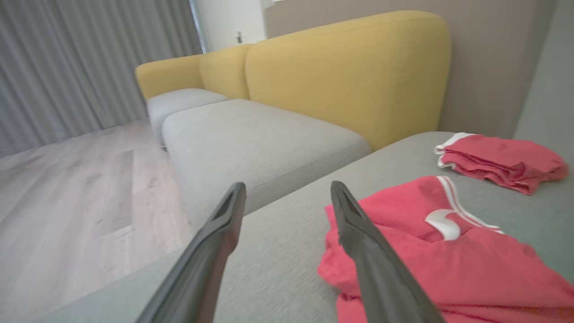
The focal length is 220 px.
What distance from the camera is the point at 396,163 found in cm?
45.4

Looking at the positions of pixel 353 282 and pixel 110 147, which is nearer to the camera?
pixel 353 282

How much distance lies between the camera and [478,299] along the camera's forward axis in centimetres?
17.0

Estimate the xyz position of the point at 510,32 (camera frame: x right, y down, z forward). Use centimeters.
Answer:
(64.7, -40.5, 59.4)

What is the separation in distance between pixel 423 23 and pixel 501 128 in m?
0.44

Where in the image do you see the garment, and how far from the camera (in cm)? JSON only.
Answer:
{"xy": [448, 260], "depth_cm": 19.9}

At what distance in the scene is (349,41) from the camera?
28.29 inches

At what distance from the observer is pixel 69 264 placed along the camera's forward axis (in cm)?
81.0

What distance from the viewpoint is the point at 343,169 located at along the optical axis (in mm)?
471

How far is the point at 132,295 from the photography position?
0.873 feet

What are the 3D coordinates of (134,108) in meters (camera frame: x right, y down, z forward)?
(-2.034, -0.845, 2.859)

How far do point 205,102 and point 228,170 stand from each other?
118.6 cm

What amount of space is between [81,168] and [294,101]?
1.78m

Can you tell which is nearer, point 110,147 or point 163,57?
point 110,147

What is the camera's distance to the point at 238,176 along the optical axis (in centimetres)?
54.2

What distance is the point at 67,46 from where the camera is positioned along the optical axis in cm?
229.8

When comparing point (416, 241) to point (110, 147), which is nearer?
point (416, 241)

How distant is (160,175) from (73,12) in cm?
251.4
